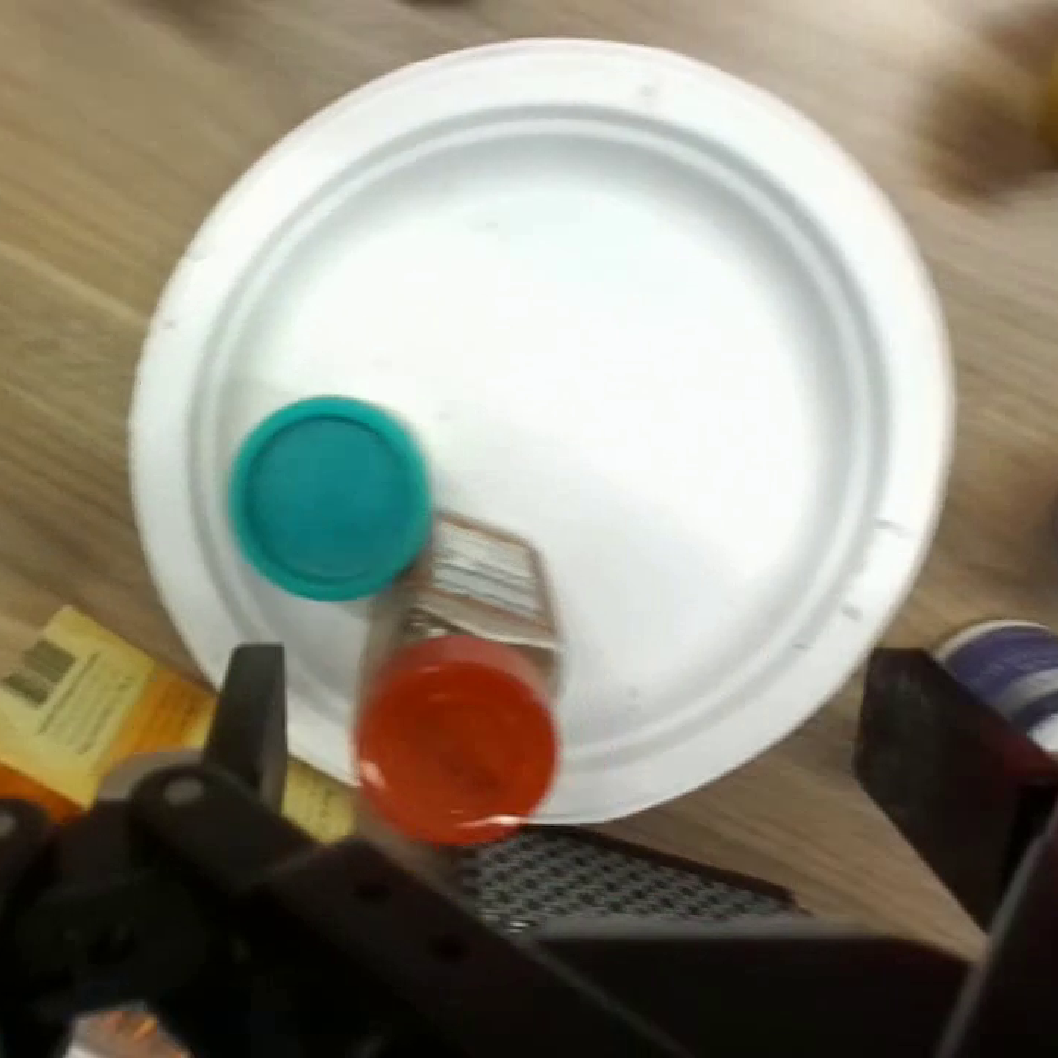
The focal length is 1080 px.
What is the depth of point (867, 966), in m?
0.09
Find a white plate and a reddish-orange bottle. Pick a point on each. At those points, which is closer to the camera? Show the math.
White plate: pixel (650, 366), depth ≈ 30.2 cm
Reddish-orange bottle: pixel (459, 735), depth ≈ 21.4 cm
Compare the depths: 21.4 < 30.2
Answer: reddish-orange bottle
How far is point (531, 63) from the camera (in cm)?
26.3
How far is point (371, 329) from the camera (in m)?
0.30
